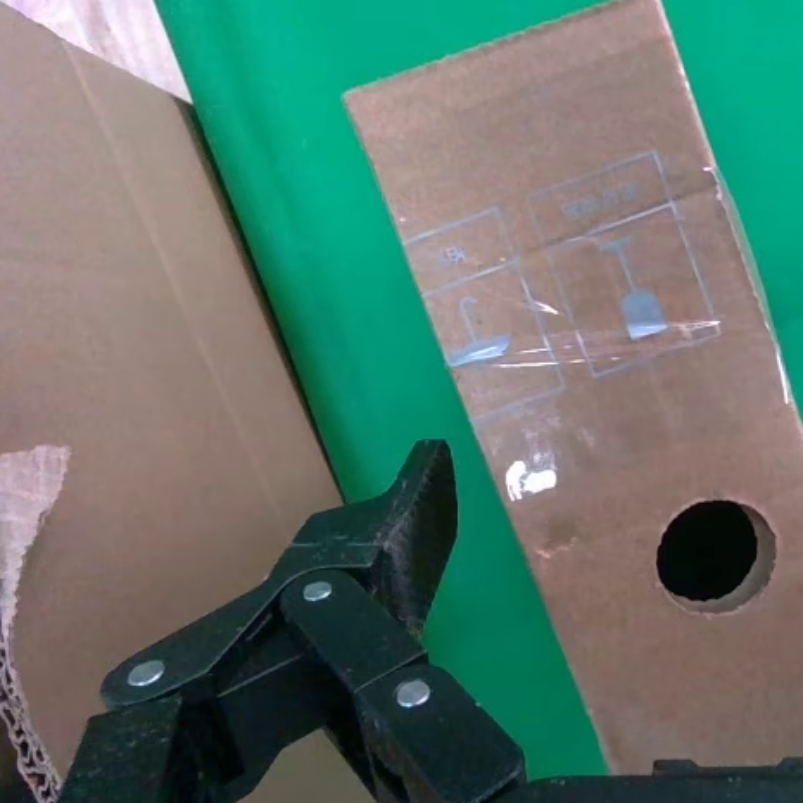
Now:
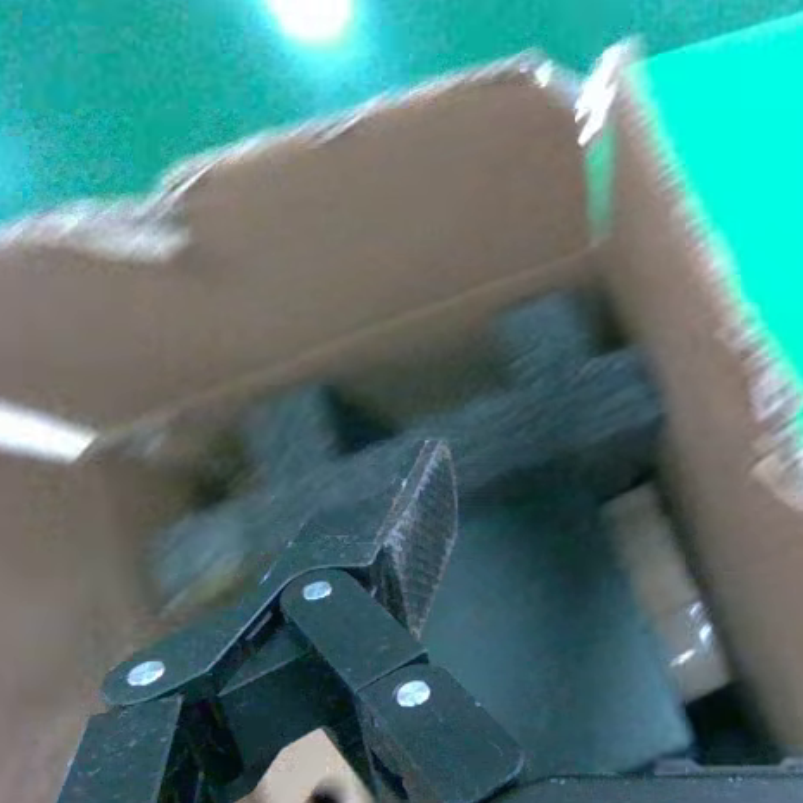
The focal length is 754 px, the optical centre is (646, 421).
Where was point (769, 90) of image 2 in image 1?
out of view
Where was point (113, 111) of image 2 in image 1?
out of view
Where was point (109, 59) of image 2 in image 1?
out of view
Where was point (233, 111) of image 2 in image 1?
out of view
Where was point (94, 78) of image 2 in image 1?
out of view
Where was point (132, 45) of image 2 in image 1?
out of view
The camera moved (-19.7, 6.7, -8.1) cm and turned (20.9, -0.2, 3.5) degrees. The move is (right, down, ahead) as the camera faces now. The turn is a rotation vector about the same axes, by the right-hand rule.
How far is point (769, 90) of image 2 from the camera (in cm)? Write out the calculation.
Same point in image 1: out of view, so can't triangulate
Estimated depth ~ 45.6 cm
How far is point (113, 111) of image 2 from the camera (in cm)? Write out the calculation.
Same point in image 1: out of view, so can't triangulate
Estimated depth ~ 42.6 cm
